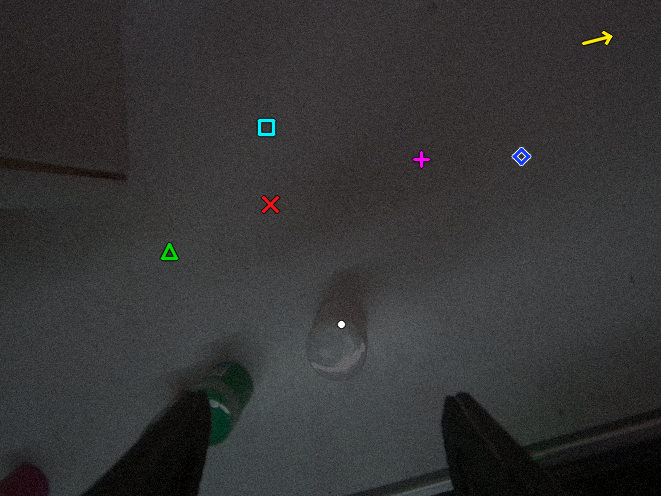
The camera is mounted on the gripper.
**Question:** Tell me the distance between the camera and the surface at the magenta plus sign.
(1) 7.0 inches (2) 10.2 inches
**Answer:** 1

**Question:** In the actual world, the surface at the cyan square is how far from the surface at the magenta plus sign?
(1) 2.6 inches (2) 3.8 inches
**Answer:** 2

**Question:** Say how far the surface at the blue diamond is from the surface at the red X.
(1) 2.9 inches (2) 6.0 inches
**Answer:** 2

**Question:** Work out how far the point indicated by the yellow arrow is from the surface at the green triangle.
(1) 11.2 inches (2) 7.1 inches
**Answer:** 1

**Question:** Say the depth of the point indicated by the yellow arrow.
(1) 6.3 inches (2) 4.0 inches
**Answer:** 1

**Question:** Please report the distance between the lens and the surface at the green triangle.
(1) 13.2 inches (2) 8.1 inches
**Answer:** 2

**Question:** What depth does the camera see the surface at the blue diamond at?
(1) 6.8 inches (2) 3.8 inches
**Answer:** 1

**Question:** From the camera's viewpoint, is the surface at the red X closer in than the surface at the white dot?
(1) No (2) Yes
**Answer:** 1

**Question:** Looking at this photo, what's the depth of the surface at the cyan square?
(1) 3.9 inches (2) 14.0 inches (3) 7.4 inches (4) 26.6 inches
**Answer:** 3

